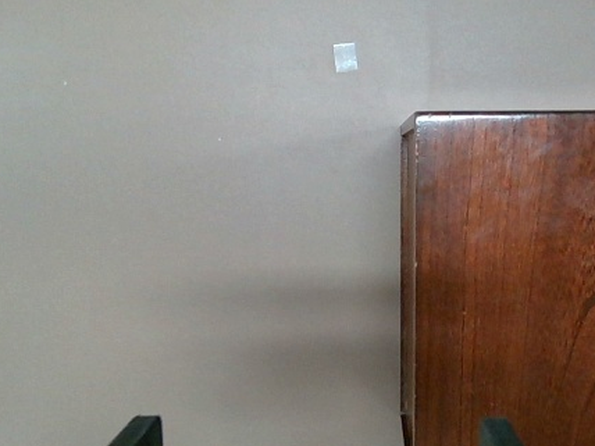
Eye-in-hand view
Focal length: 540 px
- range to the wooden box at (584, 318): 39 cm
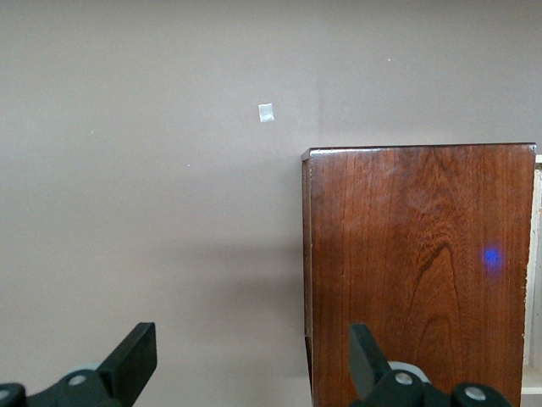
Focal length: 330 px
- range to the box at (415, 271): 39 cm
